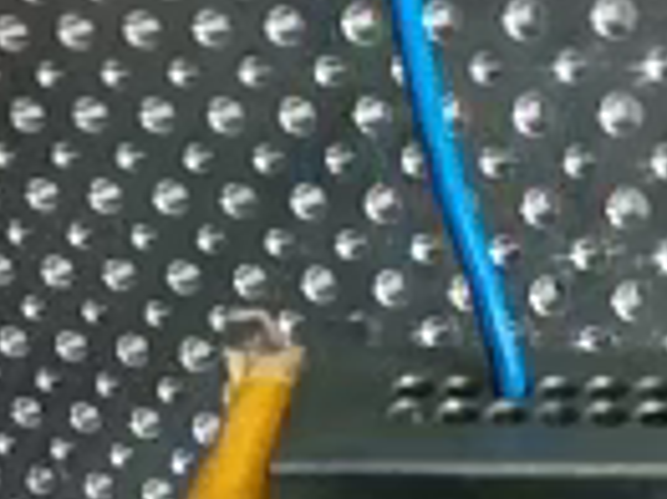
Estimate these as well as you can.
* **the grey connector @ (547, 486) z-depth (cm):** 11.4
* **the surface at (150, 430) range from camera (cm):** 41.5
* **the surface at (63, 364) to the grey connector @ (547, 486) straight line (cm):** 32.1
